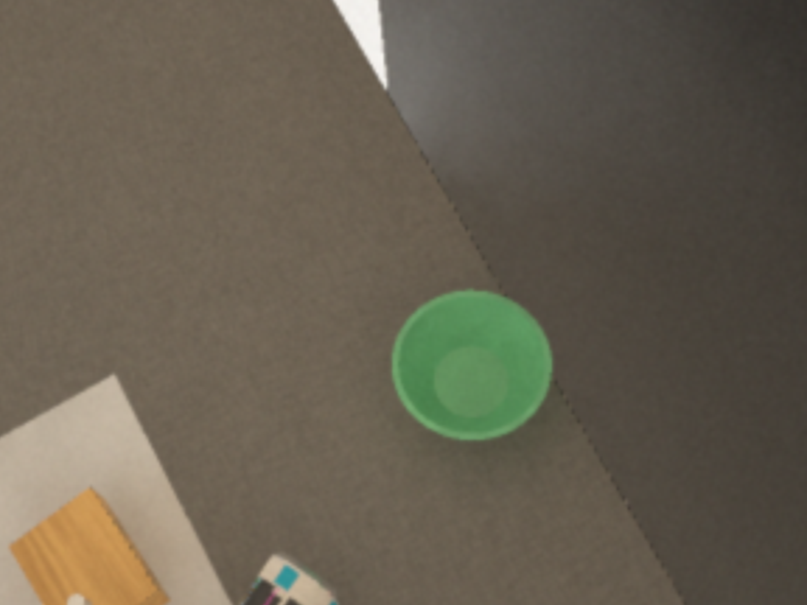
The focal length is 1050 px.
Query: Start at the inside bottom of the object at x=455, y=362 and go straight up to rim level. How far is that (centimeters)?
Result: 3.6
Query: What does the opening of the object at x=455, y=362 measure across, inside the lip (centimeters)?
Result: 10.2
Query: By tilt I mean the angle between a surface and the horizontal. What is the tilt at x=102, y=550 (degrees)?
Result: 0
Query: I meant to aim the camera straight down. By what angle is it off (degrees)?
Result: 25
